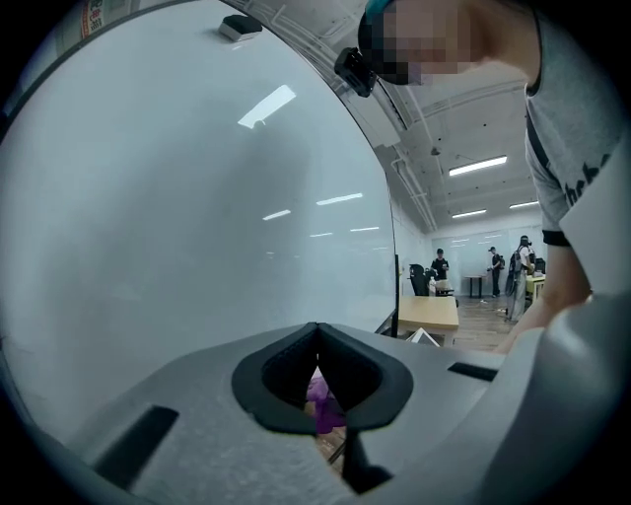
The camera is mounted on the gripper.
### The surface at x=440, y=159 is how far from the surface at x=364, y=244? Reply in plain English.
The distance separating the surface at x=364, y=244 and the surface at x=440, y=159 is roughly 339.6 centimetres.

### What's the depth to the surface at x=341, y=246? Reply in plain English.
The camera is separated from the surface at x=341, y=246 by 31.8 centimetres.

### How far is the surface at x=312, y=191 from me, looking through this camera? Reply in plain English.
The estimated depth of the surface at x=312, y=191 from the camera is 25.2 centimetres.

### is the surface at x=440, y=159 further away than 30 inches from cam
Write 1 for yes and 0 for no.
1

